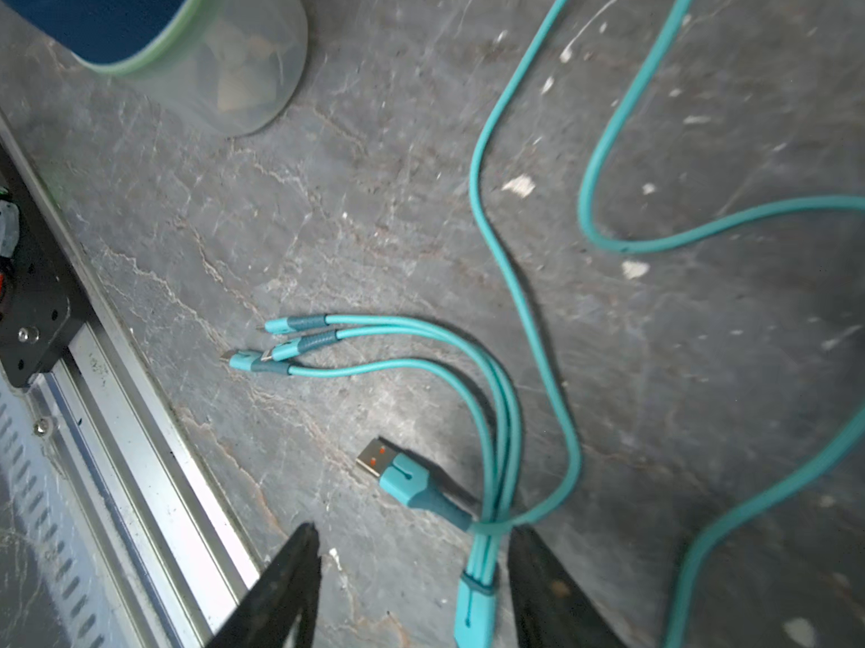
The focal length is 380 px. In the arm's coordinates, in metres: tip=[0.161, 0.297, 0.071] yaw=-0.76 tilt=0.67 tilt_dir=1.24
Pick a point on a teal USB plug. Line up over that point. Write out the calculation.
Teal USB plug: pixel (403, 475)
Where the gripper would land: (467, 484)
Offset right in the picture ≈ -0.023 m
Offset up in the picture ≈ 0.004 m
Picture right, in the arm's axes = (cos(yaw), sin(yaw)) = (cos(-0.76), sin(-0.76)) = (0.725, -0.689)
Picture up, in the arm's axes = (-sin(yaw), cos(yaw)) = (0.689, 0.725)
Move = offset right × picture right + offset up × picture up = -0.023 × (0.725, -0.689) + 0.004 × (0.689, 0.725) = (-0.014, 0.019) m
Goal = tip + move = (0.161, 0.297) + (-0.014, 0.019) = (0.147, 0.316) m
Distance to move = √((-0.014)² + 0.019²) = 0.024 m
Lined up before moving (within 0.02 m)? 0.024 ≥ 0.02, so no
